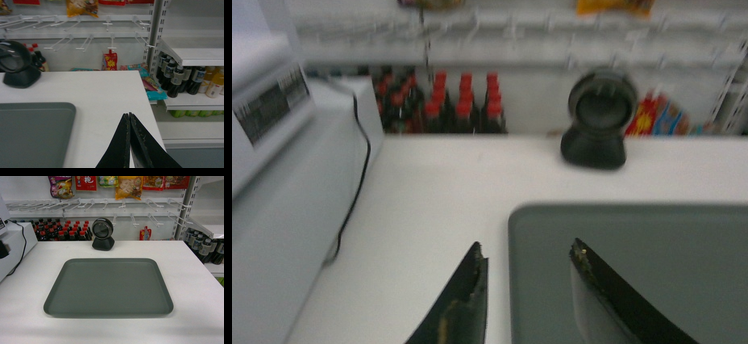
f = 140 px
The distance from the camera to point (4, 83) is 45 cm.
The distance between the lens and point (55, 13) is 79 cm.
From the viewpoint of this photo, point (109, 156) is 6 cm away.
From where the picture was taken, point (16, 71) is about 42 cm away.
